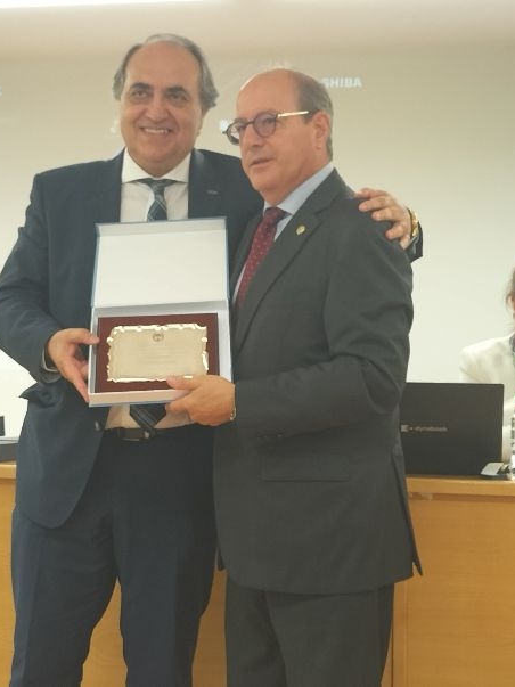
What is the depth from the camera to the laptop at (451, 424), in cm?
228.5
